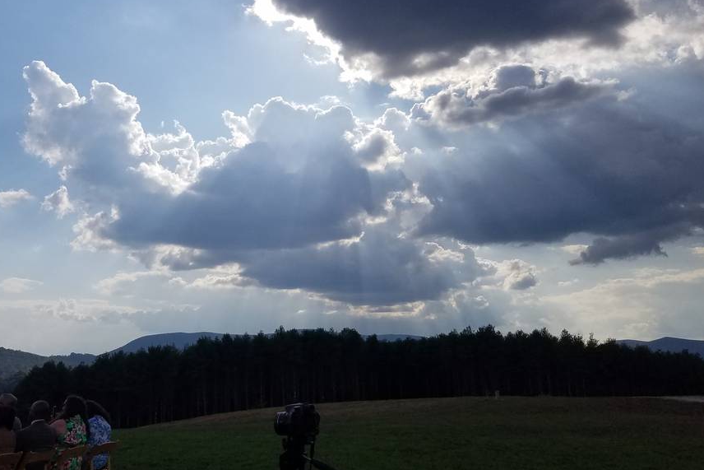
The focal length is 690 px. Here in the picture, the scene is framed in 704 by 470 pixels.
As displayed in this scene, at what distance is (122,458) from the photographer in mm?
27871

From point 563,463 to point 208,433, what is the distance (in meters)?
25.0

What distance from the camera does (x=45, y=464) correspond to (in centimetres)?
892

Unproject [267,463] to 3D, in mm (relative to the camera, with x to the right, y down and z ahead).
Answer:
(-2991, 8103, 24507)

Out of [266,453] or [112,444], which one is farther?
[266,453]

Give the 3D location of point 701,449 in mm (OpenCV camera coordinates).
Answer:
(14270, 8741, 28410)

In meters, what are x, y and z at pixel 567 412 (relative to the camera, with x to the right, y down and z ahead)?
(15.42, 12.69, 49.53)

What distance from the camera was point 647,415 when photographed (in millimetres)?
47912

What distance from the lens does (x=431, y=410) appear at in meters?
56.4

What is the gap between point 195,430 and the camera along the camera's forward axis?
1932 inches

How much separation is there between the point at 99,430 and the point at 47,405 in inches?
60.9

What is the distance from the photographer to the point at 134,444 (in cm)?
3494

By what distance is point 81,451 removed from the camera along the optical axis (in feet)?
31.4

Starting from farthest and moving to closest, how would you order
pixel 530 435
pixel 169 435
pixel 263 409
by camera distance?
pixel 263 409
pixel 169 435
pixel 530 435

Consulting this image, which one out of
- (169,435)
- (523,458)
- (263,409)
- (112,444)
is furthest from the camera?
(263,409)

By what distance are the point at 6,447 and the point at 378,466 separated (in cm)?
1582

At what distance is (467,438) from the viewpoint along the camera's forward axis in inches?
1270

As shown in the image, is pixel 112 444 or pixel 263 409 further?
pixel 263 409

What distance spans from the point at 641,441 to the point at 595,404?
25437mm

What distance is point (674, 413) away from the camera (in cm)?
4906

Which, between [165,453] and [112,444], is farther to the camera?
[165,453]

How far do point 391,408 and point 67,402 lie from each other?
50.5 meters

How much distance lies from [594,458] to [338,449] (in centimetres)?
1006
